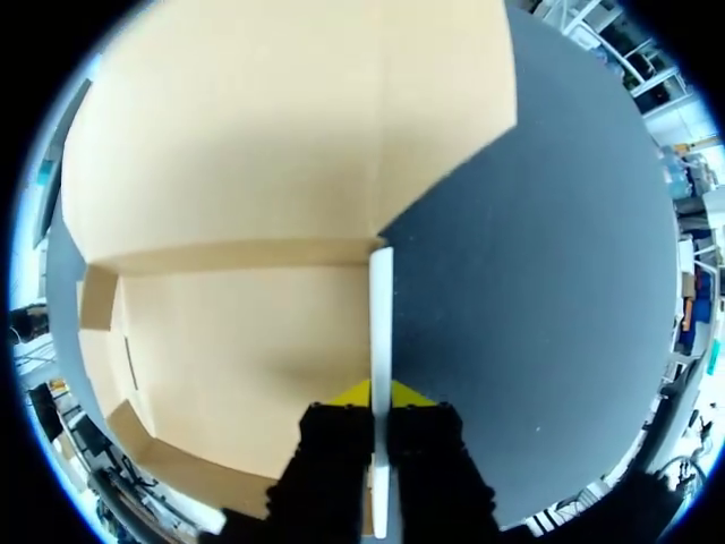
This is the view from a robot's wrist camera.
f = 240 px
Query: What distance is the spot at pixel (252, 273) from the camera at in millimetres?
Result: 102
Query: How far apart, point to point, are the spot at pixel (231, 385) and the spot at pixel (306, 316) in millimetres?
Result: 61
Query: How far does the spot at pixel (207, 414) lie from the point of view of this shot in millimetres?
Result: 102
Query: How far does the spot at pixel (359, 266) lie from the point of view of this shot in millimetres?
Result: 103
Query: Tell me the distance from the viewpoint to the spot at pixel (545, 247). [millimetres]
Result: 108
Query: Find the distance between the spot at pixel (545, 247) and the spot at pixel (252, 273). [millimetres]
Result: 155
